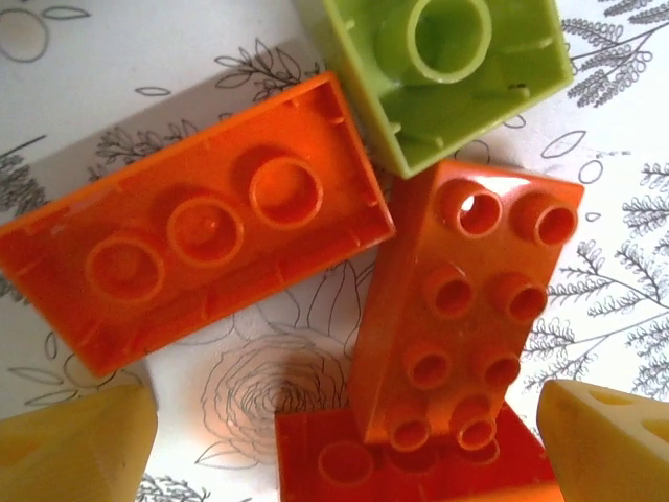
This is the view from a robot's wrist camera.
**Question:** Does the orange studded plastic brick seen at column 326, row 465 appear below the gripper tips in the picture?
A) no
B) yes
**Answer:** B) yes

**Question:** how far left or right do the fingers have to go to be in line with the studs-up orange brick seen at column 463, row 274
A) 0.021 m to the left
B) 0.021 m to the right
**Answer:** B) 0.021 m to the right

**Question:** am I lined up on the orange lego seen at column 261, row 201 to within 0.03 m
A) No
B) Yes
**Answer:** A) No

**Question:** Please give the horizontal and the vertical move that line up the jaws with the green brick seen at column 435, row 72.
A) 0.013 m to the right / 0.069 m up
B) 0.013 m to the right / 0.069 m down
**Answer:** A) 0.013 m to the right / 0.069 m up

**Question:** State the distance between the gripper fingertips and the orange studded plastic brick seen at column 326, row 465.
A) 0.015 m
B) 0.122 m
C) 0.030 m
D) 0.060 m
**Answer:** A) 0.015 m

